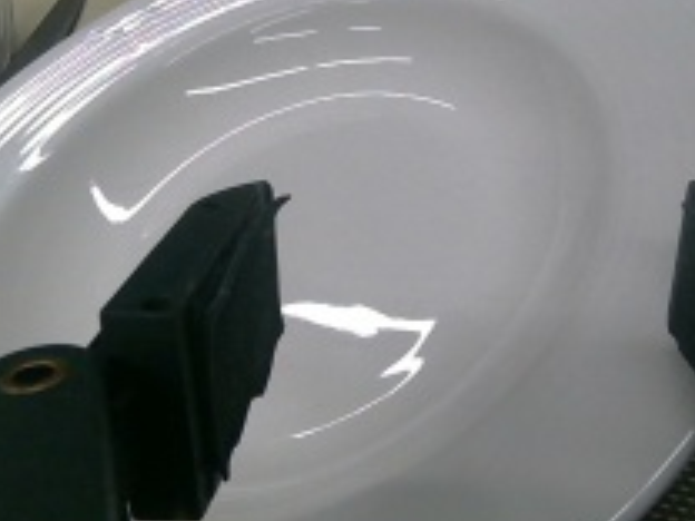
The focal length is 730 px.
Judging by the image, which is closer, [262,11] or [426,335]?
[426,335]

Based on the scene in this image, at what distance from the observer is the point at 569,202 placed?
151mm

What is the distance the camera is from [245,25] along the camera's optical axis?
0.221m

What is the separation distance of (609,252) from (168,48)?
15.2 cm

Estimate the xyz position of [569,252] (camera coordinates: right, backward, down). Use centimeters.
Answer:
(4.5, -14.2, -0.2)

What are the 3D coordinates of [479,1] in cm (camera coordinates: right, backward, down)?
(3.5, -18.8, -6.9)

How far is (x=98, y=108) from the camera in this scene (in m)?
0.216

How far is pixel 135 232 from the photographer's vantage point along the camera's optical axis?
0.675 ft

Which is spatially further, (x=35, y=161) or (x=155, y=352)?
(x=35, y=161)

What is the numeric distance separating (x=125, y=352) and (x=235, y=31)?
0.169m

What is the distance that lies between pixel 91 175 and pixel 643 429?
0.539ft

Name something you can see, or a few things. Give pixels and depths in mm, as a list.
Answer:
- plate (382, 68): 206 mm

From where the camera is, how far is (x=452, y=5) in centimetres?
19.3

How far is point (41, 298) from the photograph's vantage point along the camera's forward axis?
0.188 metres

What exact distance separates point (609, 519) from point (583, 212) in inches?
2.68

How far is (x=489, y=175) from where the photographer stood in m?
0.173

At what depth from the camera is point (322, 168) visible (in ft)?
0.655

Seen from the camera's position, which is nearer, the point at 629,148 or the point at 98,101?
the point at 629,148
